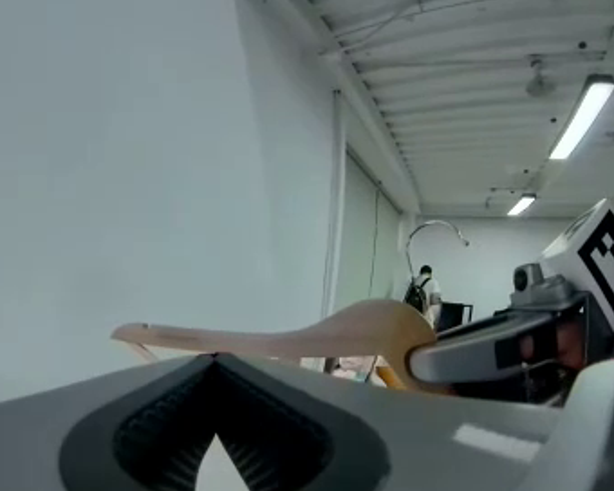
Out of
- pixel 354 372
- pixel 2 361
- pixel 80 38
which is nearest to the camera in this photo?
pixel 2 361

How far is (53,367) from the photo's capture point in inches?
16.39

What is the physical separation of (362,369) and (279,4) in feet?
10.750

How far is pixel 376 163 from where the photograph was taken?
123.24 inches

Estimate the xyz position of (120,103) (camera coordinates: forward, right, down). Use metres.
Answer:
(0.525, -0.457, -0.370)

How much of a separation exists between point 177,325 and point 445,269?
5440mm

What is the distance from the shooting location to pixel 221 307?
92.6 cm

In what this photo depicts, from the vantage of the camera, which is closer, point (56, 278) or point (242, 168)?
point (56, 278)

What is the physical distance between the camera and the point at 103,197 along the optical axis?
0.518m

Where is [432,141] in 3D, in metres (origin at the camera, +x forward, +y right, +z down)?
(2.974, 1.442, -1.109)

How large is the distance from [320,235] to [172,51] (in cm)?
125.5

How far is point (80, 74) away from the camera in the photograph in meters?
0.418

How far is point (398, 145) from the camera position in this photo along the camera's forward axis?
3.141 meters

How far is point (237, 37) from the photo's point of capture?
919 millimetres

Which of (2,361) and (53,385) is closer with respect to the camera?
(2,361)

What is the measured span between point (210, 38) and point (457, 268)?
5549 mm

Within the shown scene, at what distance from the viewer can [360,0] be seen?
1271 millimetres

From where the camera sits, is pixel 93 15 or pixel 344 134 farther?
pixel 344 134

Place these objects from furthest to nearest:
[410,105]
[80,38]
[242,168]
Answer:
1. [410,105]
2. [242,168]
3. [80,38]

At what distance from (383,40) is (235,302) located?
6.020 ft

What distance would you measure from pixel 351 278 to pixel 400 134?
5.273ft

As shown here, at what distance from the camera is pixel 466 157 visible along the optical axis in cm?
325.9

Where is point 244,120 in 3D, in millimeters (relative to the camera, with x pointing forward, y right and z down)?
(982, -224, -495)
